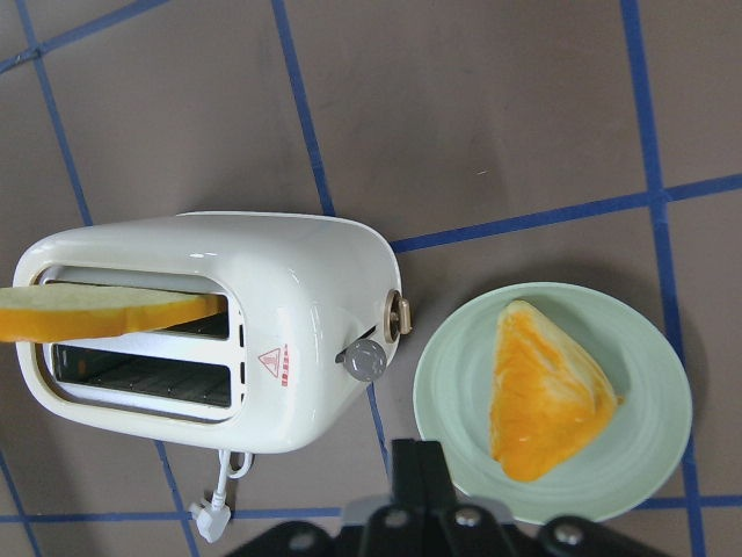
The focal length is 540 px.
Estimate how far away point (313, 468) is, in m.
0.507
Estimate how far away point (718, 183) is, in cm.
35.5
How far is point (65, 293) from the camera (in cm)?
29.0
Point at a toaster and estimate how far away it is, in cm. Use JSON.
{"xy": [253, 377], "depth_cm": 30.0}
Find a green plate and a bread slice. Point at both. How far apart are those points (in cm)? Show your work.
Green plate: at (634, 455), depth ≈ 40.5 cm
Bread slice: at (554, 400), depth ≈ 37.1 cm
Gap across the image ≈ 8.7 cm
Depth gap = 40.5 − 37.1 = 3.4 cm
Straight-line distance = √(gap across the image² + depth gap²) = √(8.7² + 3.4²) = 9.3 cm
